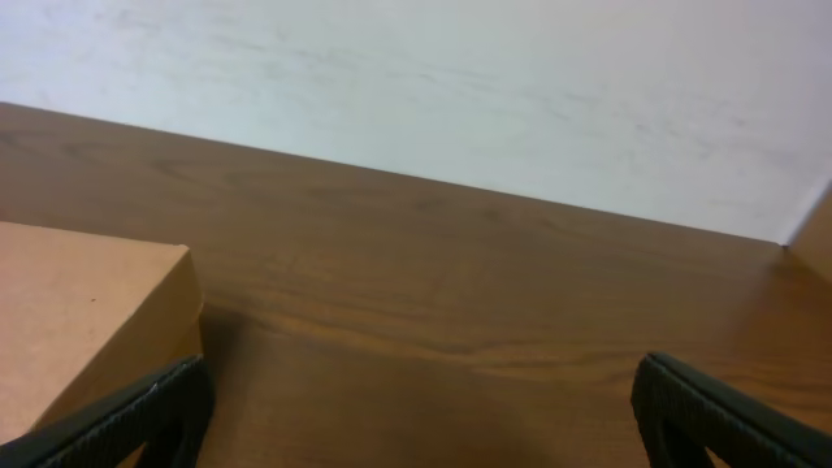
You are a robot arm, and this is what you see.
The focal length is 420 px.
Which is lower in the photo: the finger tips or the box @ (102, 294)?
the finger tips
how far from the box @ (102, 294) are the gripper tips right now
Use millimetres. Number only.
174
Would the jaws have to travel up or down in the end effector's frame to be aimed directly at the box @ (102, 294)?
down
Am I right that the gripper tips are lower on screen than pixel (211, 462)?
no
